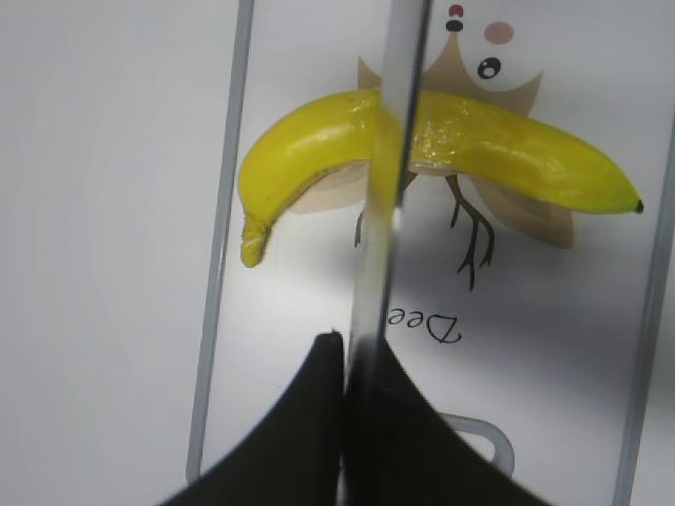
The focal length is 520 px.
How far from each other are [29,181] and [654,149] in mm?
323

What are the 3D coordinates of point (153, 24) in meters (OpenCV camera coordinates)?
(-0.098, -0.111, 0.274)

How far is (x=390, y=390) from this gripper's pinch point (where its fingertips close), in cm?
3.0

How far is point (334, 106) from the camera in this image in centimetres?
22.6

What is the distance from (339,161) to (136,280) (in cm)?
13.8

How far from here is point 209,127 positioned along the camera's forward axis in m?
0.27

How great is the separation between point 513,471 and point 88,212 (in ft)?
0.86

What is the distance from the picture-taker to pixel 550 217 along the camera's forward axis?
0.25 meters

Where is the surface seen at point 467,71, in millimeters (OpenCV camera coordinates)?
(61, -79, 248)

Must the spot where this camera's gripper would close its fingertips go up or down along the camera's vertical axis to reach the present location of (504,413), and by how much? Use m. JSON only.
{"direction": "down", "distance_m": 0.056}

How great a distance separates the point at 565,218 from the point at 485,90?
72mm

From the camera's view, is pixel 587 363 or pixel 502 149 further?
pixel 587 363

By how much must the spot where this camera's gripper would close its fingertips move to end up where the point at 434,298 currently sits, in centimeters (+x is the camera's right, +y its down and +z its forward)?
(4.5, -0.1, 14.0)

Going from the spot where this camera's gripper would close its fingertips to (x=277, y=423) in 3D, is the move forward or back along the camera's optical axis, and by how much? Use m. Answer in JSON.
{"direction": "back", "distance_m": 0.040}

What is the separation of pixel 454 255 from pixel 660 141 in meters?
0.11

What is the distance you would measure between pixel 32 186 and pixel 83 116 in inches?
1.97

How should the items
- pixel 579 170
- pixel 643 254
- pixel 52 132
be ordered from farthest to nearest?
pixel 52 132, pixel 643 254, pixel 579 170

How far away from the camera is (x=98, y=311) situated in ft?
0.96

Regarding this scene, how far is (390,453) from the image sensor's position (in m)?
0.07

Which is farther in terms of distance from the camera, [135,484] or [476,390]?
[135,484]

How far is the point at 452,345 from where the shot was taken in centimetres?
26.1

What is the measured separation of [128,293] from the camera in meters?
0.29

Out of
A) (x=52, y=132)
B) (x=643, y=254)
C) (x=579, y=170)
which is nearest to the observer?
(x=579, y=170)

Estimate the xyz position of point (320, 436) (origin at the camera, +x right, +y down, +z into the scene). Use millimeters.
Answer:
(-3, 30, 79)

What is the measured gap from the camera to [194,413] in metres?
0.28

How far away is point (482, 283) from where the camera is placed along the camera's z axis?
0.26 metres

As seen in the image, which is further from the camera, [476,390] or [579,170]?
[476,390]
